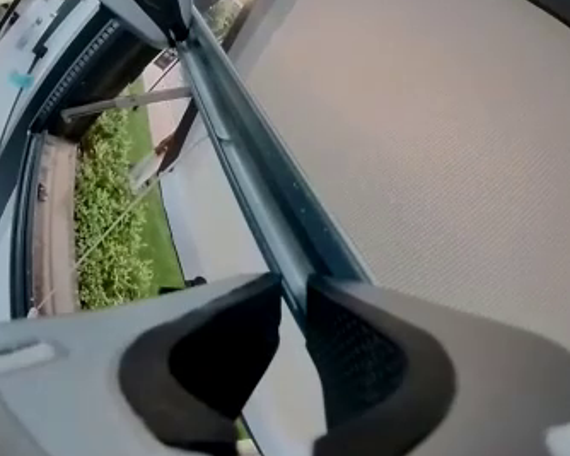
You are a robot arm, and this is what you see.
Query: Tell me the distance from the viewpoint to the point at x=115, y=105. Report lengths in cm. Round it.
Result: 47 cm
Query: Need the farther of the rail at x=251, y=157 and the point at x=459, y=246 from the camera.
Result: the point at x=459, y=246
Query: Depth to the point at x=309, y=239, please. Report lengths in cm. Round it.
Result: 13 cm
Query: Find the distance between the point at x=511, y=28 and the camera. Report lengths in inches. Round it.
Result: 6 in
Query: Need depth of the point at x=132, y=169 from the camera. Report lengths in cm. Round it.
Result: 530 cm
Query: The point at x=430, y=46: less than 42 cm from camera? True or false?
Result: true
